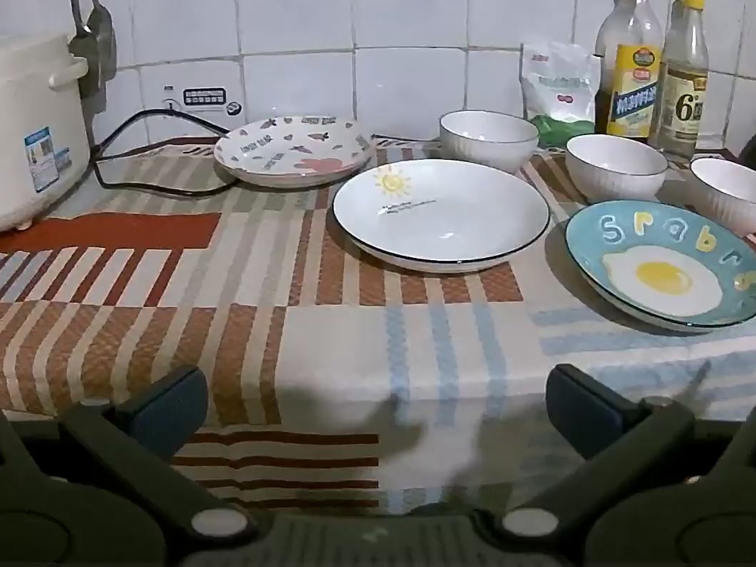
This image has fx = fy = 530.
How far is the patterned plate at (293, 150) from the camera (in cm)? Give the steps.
True size ≈ 19.6 cm
Opposite edges: (213, 155), (373, 149)
Size in the image = √((373 - 213)² + (155 - 149)²) = 160 px
Depth = focal length × true size / size in the image = 530 × 19.6 / 160 = 64.9 cm
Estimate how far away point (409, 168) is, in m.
0.57
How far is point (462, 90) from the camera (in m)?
0.70
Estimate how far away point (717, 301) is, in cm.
38.8
